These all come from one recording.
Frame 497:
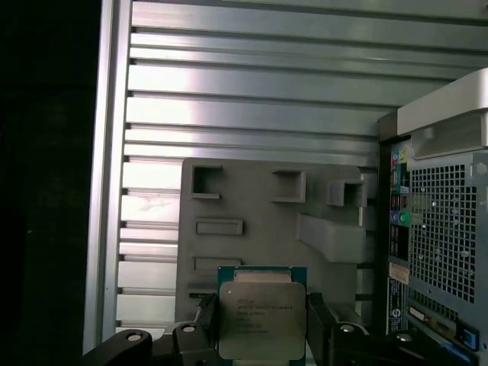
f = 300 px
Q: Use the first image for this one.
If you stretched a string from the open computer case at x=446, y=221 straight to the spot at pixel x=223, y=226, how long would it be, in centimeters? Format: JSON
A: {"estimate_cm": 22.0}
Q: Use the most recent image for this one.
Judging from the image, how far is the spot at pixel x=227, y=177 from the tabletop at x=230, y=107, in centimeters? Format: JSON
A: {"estimate_cm": 8.8}
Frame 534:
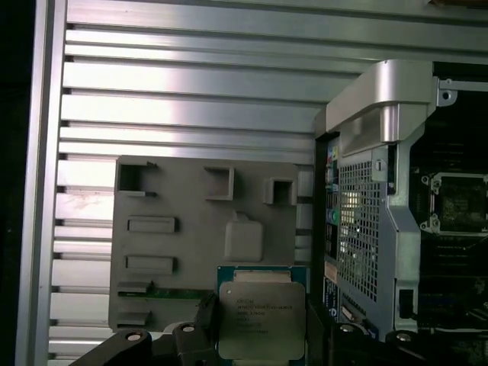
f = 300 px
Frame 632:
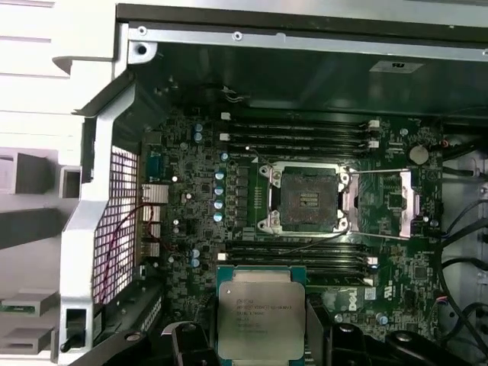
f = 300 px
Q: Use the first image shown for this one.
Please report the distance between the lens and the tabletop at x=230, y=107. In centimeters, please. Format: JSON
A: {"estimate_cm": 37.2}
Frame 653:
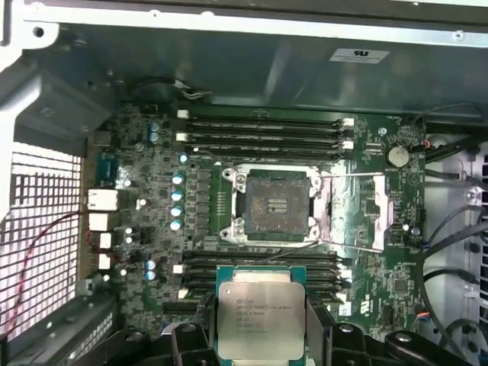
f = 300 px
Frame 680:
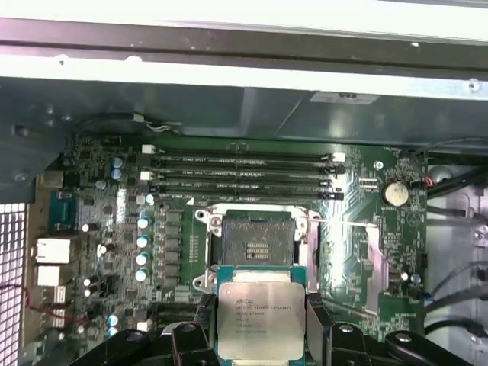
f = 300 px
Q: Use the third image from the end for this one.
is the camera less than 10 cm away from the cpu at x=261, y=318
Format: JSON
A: {"estimate": false}
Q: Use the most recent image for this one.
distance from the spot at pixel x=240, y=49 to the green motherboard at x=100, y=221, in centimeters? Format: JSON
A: {"estimate_cm": 19.8}
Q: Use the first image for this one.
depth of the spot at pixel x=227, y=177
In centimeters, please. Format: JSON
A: {"estimate_cm": 36.5}
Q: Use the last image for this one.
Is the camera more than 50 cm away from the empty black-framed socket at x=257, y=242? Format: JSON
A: {"estimate": false}
